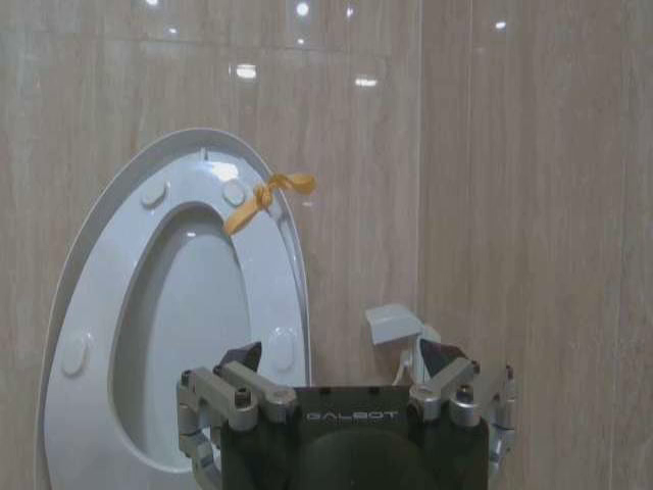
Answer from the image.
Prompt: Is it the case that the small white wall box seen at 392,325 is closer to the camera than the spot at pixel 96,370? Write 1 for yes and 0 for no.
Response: 0

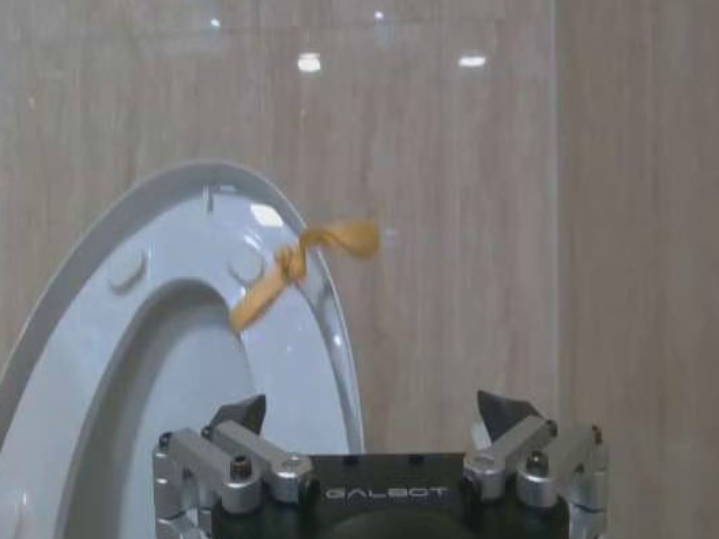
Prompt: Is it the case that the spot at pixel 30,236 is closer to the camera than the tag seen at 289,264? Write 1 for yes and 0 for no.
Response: 0

